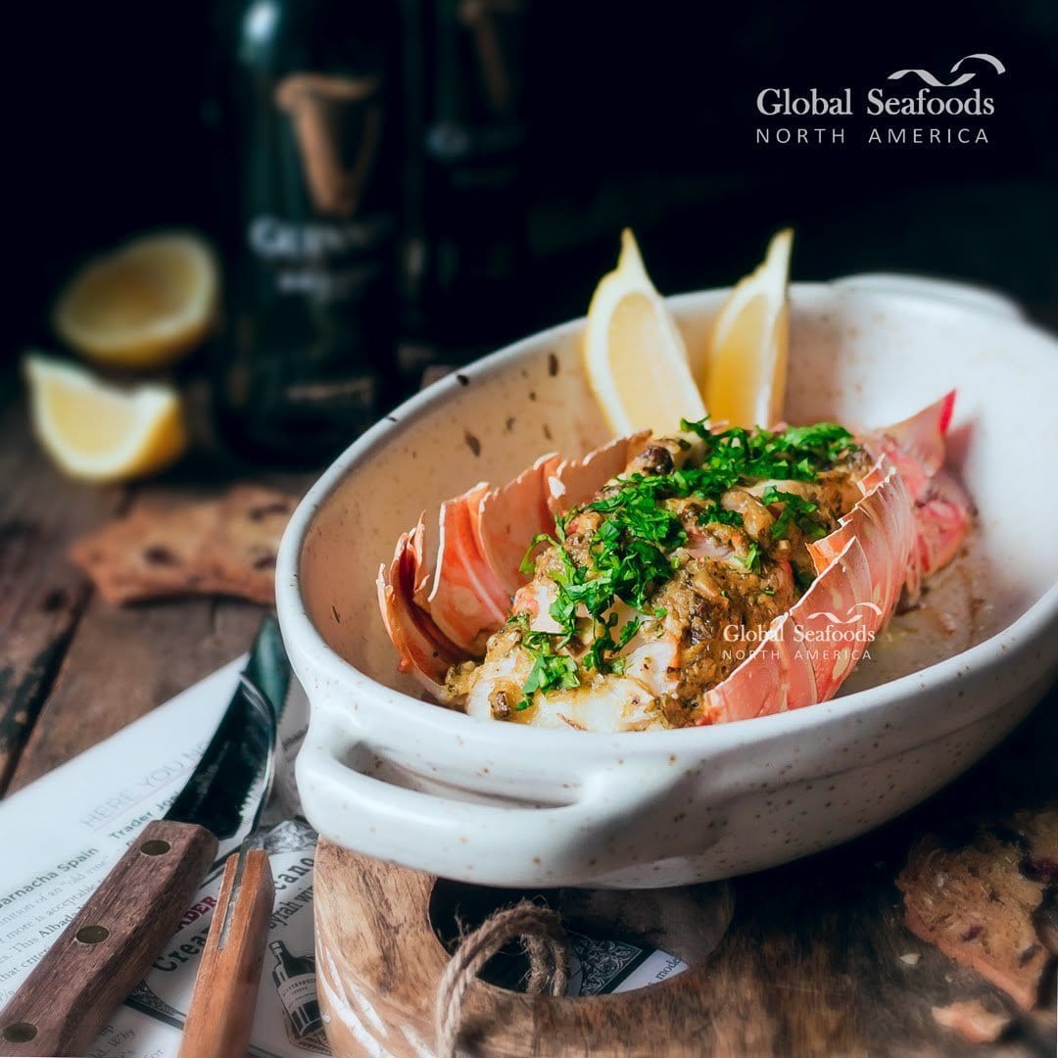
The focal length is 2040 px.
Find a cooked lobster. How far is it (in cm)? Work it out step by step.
Position in the image: (674, 574)
Endpoints: (391, 638), (970, 506)
Size in the image = √((970 - 391)² + (638 - 506)²) = 594 px
True size ≈ 13.1 cm
Distance = focal length × true size / size in the image = 2040 × 13.1 / 594 = 45.0 cm
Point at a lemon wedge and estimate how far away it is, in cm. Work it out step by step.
Position in the image: (637, 353)
Endpoints: (622, 232), (658, 433)
Size in the image = √((658 - 622)² + (433 - 232)²) = 204 px
True size ≈ 5.2 cm
Distance = focal length × true size / size in the image = 2040 × 5.2 / 204 = 52.0 cm
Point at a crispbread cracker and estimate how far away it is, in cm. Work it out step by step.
Position in the image: (190, 550)
Endpoints: (80, 566), (281, 532)
Size in the image = √((281 - 80)² + (566 - 532)²) = 204 px
True size ≈ 6.1 cm
Distance = focal length × true size / size in the image = 2040 × 6.1 / 204 = 61.0 cm
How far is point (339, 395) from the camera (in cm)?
68.3
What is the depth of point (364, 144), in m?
0.641
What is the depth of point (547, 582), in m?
0.445
